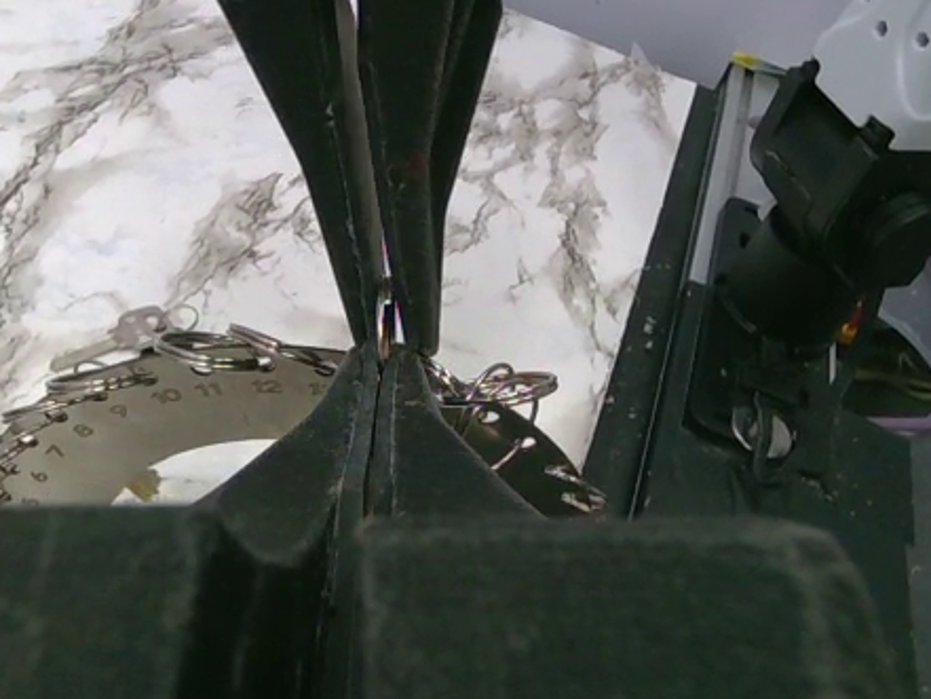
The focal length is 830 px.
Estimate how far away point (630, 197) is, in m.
0.522
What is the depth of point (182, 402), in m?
0.168
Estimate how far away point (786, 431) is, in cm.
40.1
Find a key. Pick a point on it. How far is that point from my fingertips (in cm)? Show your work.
Where the fingertips would meet: at (383, 372), depth ≈ 14.9 cm
Key: at (140, 319), depth ≈ 37.0 cm
Forward = object depth − fingertip depth = 37.0 − 14.9 = 22.1 cm
Right of the fingertips ≈ -11.9 cm
Down from the fingertips ≈ 0.5 cm
Total distance = √(forward² + right² + down²) = √(22.1² + (-11.9)² + 0.5²) = 25.1 cm
